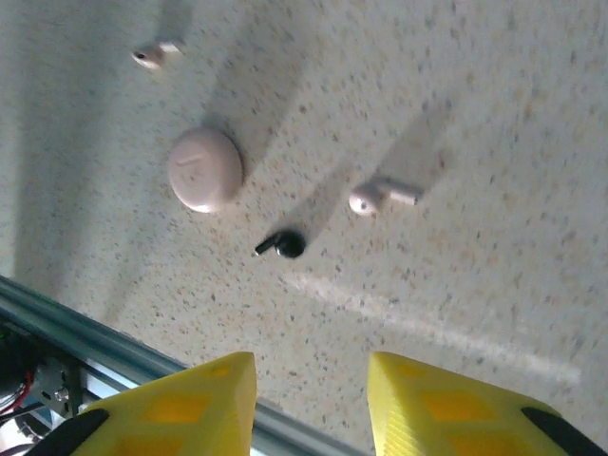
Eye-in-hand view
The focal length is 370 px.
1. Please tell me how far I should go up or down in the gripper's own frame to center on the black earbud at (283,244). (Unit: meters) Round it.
0.03 m down
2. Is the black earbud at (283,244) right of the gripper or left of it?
Left
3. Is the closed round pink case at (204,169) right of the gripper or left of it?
Left
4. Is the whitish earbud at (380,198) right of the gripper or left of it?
Right
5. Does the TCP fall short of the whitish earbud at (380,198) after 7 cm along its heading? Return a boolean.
True
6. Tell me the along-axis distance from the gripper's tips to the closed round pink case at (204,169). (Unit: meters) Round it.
Approx. 0.13 m
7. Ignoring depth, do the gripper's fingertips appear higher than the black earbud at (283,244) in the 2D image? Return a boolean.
False
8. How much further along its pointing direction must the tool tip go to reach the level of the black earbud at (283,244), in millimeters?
Approx. 119 mm
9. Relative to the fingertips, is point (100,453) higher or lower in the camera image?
Lower
